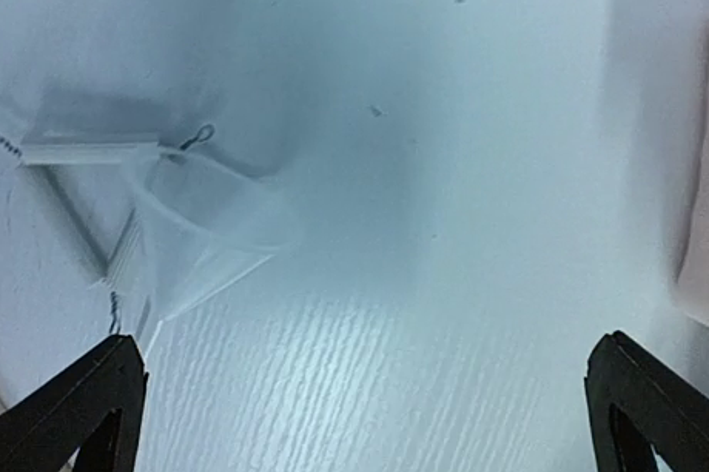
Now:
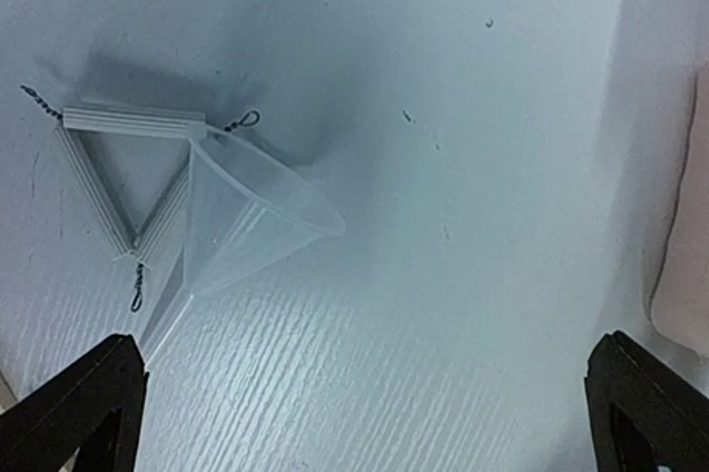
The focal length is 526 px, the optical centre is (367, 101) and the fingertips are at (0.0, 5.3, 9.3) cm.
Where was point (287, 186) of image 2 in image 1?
[244, 202]
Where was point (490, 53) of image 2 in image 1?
[465, 32]
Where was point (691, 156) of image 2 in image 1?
out of view
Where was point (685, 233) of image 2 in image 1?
[708, 206]
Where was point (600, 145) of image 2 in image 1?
[602, 119]
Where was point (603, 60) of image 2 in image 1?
[597, 25]
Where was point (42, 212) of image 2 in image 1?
[20, 247]
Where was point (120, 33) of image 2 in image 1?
[72, 61]
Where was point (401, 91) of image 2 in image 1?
[367, 85]
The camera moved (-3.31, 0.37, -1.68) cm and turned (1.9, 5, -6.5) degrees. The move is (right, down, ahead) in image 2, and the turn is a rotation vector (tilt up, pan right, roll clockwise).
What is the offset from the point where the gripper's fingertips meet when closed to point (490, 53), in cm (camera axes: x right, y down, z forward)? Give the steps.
Same point in image 1: (465, 32)
Lens distortion: small
Without the rotation = (465, 32) rotated by (-1.9, -5, 6.5) degrees = (424, 59)
Parallax in x = 424 - 490 = -66 px
Pixels from centre = 424 - 367 = 57 px
Depth = (focal length × move right - pixels from centre × move ahead) / parallax = (526 × (-3.31) - 57 × (-1.68)) / (-66) = (-1741.06 - (-95.76)) / (-66) = -1645.3 / (-66) = 24.9 cm
Right of the camera ≈ 6.0 cm
Down from the camera ≈ -2.3 cm
Offset = (right, down, depth) - fingertips = (6.0, -2.3, 24.9) - (0.0, 5.3, 9.3) = (6.0, -7.6, 15.6) cm
Between the fingers? no
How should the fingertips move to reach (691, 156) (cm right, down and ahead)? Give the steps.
Same point in image 1: out of view, so can't triangulate
Depth ≈ 26.7 cm
Right of the camera ≈ 19.0 cm
Down from the camera ≈ 3.2 cm
Offset = (right, down, depth) - fingertips = (19.0, 3.2, 26.7) - (0.0, 5.3, 9.3) = (19.0, -2.1, 17.4) cm
Between the fingers? no
